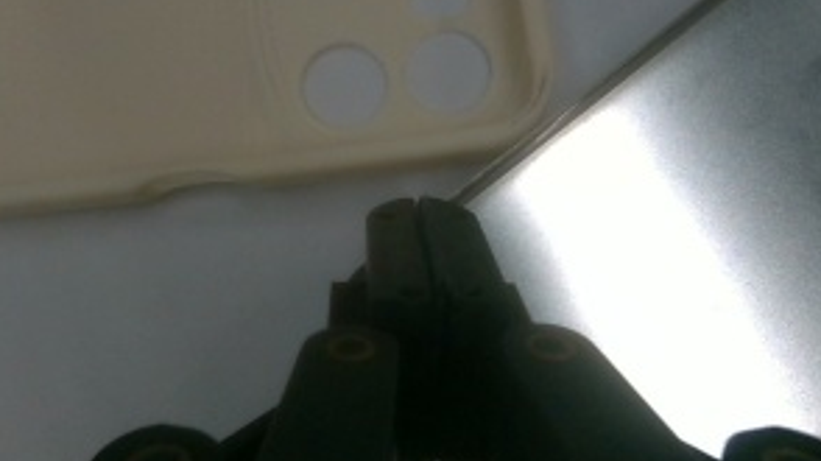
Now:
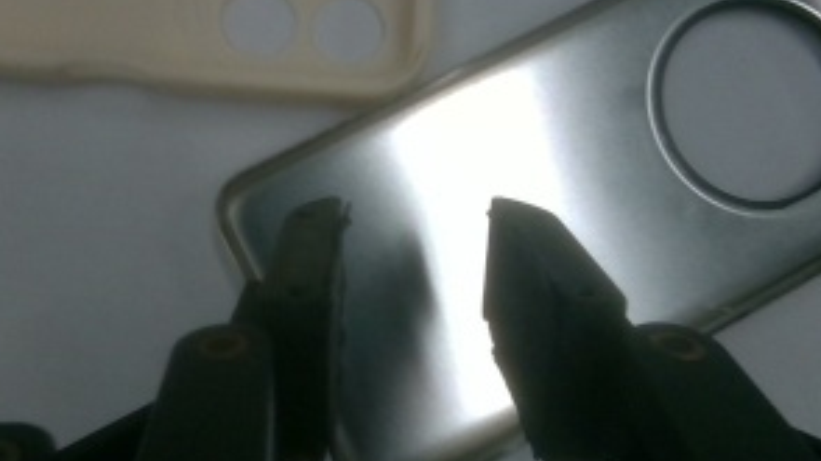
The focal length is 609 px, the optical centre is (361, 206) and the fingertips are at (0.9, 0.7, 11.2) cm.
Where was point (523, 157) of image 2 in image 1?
[692, 182]
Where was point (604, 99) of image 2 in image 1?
[786, 81]
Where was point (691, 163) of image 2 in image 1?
out of view
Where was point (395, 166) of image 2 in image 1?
[528, 227]
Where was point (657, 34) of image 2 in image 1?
out of view
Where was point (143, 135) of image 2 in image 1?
[243, 240]
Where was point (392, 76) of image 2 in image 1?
[514, 116]
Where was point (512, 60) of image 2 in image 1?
[655, 61]
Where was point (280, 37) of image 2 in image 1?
[372, 98]
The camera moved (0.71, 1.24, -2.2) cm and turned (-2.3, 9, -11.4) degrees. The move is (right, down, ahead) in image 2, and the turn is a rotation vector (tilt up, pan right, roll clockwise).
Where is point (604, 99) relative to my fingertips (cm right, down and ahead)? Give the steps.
Same point in image 1: (786, 81)
Lens distortion: small
Corrected for the turn = (786, 81) rotated by (2.3, -9, 11.4) degrees = (676, 139)
Disparity in x = 676 - 604 = 72 px
Pixels from centre = 676 - 361 = 315 px
Depth = (focal length * move right - pixels from centre * move ahead) / disparity = (609 * 0.71 - 315 * (-2.2)) / 72 = (432.39 - (-693)) / 72 = 1125.39 / 72 = 15.6 cm
Right of the camera = (x - centre x) * depth / focal length = (604 - 361) * 15.6 / 609 = 6.2 cm
Down from the camera = (y - centre y) * depth / focal length = (99 - 206) * 15.6 / 609 = -2.7 cm
From the fingertips = (right, down, depth) - fingertips = (6.2, -2.7, 15.6) - (0.9, 0.7, 11.2) = (5.3, -3.4, 4.4) cm
Between the fingers? no
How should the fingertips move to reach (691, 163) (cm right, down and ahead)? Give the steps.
Same point in image 1: out of view, so can't triangulate
Estimated depth: about 15.1 cm
Right of the camera = (x - centre x) * depth / focal length = (691 - 361) * 15.1 / 609 = 8.2 cm
Down from the camera = (y - centre y) * depth / focal length = (163 - 206) * 15.1 / 609 = -1.1 cm
From the fingertips = (right, down, depth) - fingertips = (8.2, -1.1, 15.1) - (0.9, 0.7, 11.2) = (7.3, -1.8, 3.9) cm
Between the fingers? no
